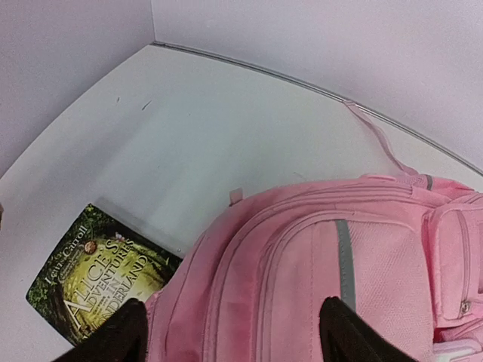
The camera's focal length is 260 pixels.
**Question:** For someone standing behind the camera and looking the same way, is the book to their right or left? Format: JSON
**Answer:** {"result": "left"}

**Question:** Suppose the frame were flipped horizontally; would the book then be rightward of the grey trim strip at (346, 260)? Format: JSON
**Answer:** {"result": "yes"}

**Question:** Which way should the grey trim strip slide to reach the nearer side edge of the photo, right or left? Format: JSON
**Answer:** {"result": "right"}

